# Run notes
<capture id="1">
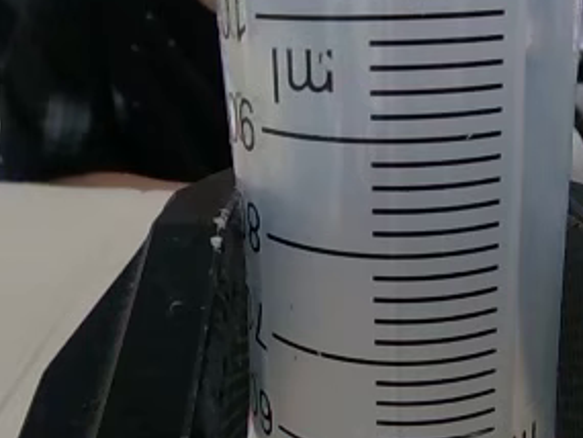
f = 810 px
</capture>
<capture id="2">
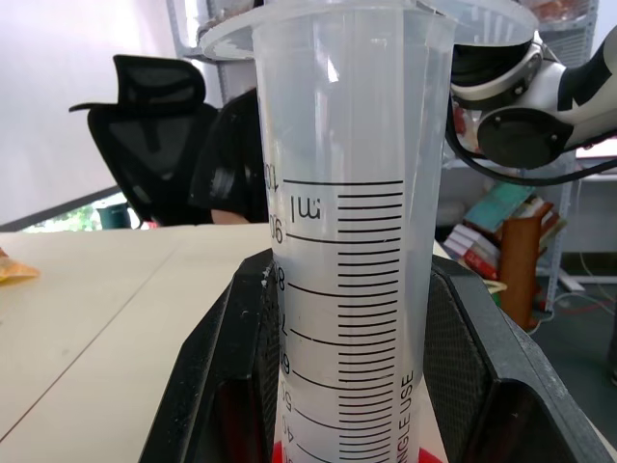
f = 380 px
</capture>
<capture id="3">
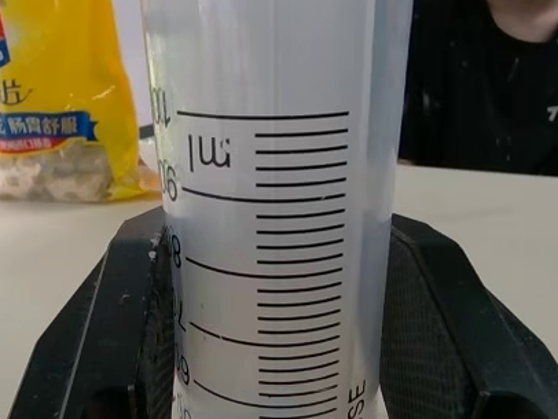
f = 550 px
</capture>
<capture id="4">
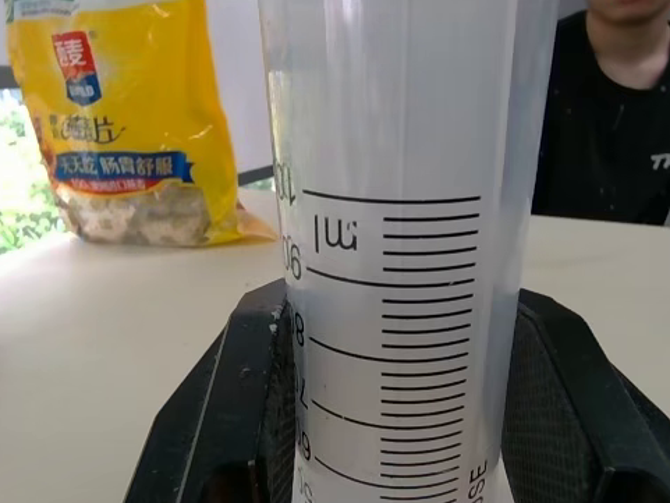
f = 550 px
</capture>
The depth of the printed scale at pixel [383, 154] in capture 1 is 0.072 m.
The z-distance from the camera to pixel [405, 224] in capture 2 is 0.071 m.
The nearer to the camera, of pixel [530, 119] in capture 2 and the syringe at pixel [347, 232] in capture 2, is the syringe at pixel [347, 232] in capture 2.
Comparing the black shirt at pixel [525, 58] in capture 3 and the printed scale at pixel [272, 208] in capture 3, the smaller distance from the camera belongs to the printed scale.
